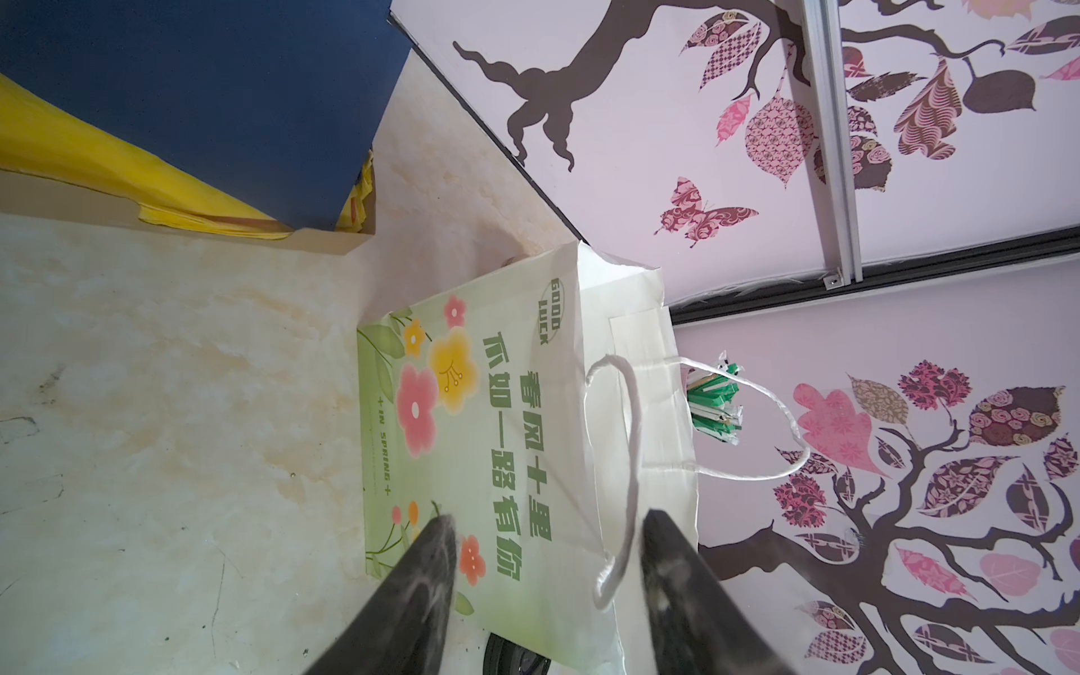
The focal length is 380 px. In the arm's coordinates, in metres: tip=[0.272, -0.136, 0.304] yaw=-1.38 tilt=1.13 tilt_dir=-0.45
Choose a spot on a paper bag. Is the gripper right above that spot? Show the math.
Paper bag: at (478, 409)
Where the gripper would land: (213, 495)
Gap right in the image ~ 0.087 m
Gap up in the image ~ 0.049 m
Image right, in the arm's axes = (cos(yaw), sin(yaw)) = (cos(-1.38), sin(-1.38)) = (0.190, -0.982)
Image up, in the arm's axes = (-sin(yaw), cos(yaw)) = (0.982, 0.190)
Move = gap right * image right + gap up * image up = 0.087 * (0.190, -0.982) + 0.049 * (0.982, 0.190) = (0.065, -0.076) m
Goal = tip + move = (0.272, -0.136) + (0.065, -0.076) = (0.337, -0.212) m
Length of the move = sqrt(0.065**2 + (-0.076)**2) = 0.100 m
Lined up (within 0.02 m)? 0.100 >= 0.02, so no
